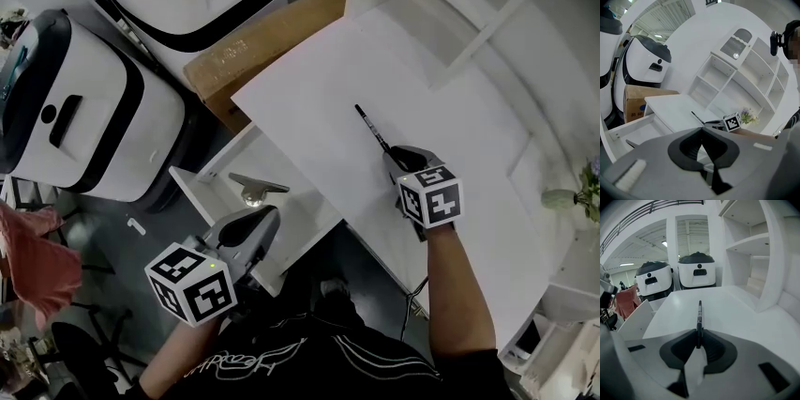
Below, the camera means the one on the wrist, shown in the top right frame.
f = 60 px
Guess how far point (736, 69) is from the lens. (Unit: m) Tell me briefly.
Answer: 0.440 m.
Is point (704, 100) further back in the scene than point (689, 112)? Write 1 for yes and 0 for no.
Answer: 1
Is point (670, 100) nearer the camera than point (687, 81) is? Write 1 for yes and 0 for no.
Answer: 1
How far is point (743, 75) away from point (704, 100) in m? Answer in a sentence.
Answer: It's about 0.533 m.
